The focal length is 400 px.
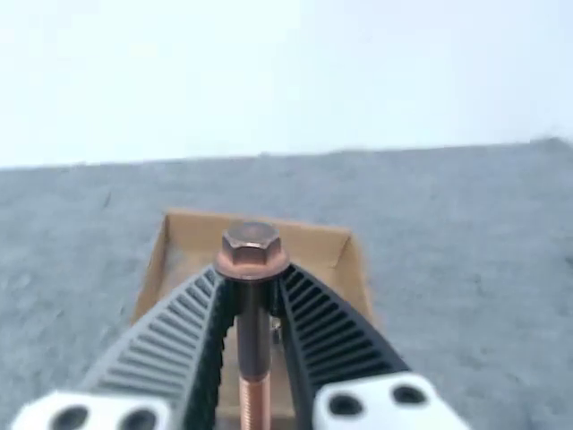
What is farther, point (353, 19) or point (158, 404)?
point (353, 19)

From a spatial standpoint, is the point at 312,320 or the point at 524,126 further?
the point at 524,126

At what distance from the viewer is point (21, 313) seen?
330 millimetres

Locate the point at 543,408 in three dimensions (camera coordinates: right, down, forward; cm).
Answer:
(21.0, 15.5, 32.8)

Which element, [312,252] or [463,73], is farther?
[463,73]

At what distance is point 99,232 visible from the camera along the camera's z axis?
15.90 inches

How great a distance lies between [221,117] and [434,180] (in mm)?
292

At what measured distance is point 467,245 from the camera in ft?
1.50

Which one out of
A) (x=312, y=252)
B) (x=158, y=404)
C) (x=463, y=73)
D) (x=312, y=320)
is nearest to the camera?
(x=158, y=404)

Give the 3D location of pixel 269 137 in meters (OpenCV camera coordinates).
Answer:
(-0.020, -0.106, 0.531)

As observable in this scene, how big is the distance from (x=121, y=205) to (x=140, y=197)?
22 millimetres

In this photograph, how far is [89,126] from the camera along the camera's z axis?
468mm

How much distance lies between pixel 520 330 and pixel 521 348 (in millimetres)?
20

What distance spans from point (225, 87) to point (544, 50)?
0.44m

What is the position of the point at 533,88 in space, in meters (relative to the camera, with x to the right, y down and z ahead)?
(0.366, -0.191, 0.597)

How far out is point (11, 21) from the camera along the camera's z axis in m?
0.38

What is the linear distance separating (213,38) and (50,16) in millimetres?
156

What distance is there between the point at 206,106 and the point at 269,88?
0.261 feet

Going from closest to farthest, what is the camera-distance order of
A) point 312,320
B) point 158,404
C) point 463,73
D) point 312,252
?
1. point 158,404
2. point 312,320
3. point 312,252
4. point 463,73

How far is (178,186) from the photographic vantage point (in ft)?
1.54

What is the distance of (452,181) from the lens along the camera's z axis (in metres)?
0.55

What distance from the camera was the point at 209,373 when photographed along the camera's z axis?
9.1cm

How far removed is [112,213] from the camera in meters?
0.42
